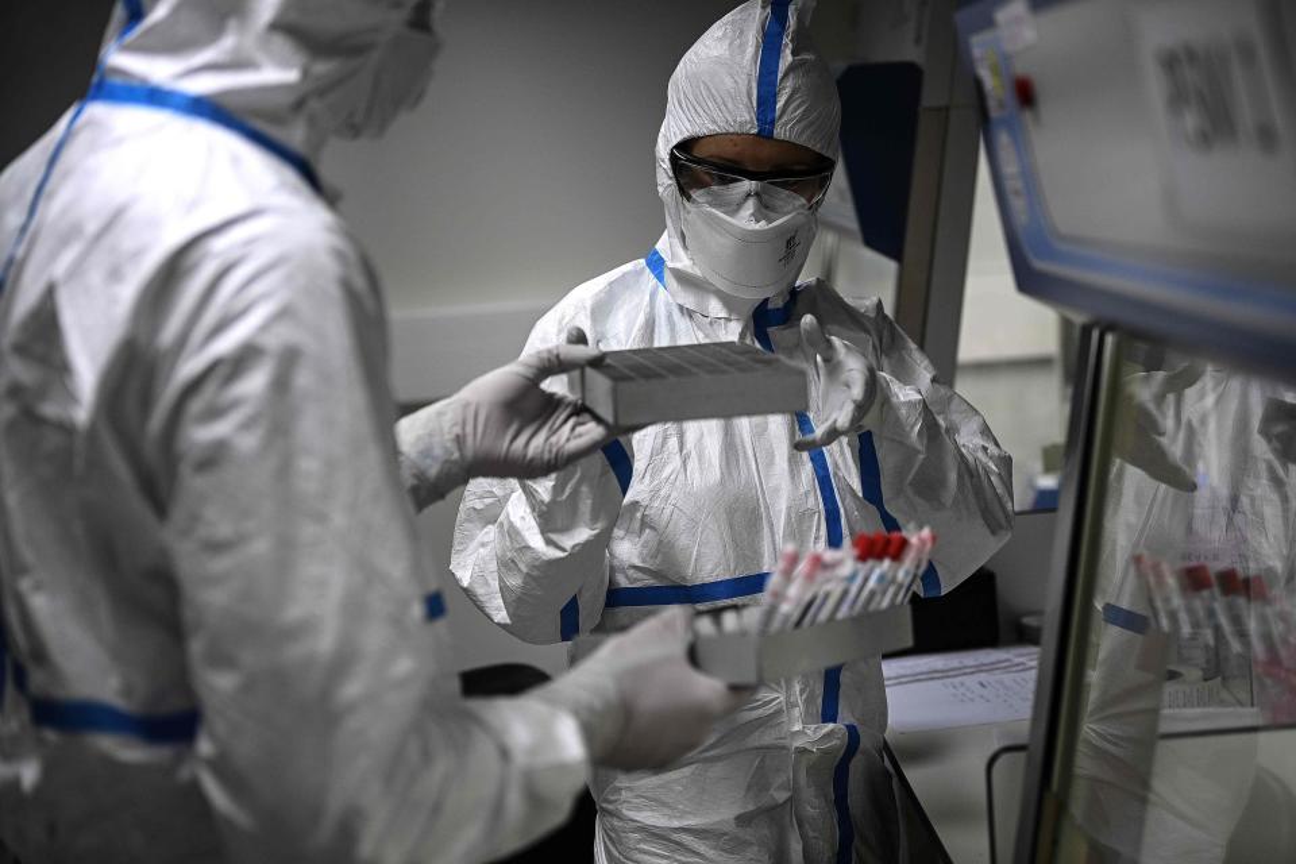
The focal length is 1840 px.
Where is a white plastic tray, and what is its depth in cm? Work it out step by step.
Location: (803, 647)
Edges: (695, 663), (911, 628)
Span in pixels = sqrt((911 - 695)^2 + (663 - 628)^2) = 219 px
Real span: about 17.9 cm
Depth = focal length * real span / span in pixels = 1840 * 17.9 / 219 = 150.4 cm
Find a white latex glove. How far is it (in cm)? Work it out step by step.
Location: (501, 425)
Edges: (401, 469), (601, 355)
Span in pixels = sqrt((601 - 401)^2 + (469 - 355)^2) = 230 px
Real span: about 21.9 cm
Depth = focal length * real span / span in pixels = 1840 * 21.9 / 230 = 175.2 cm
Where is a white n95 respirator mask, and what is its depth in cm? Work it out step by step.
Location: (748, 236)
Edges: (681, 222), (809, 250)
Span in pixels = sqrt((809 - 681)^2 + (250 - 222)^2) = 131 px
Real span: about 14.2 cm
Depth = focal length * real span / span in pixels = 1840 * 14.2 / 131 = 199.5 cm
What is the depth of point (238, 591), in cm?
128.8
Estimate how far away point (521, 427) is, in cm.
177.0
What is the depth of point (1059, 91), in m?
1.449
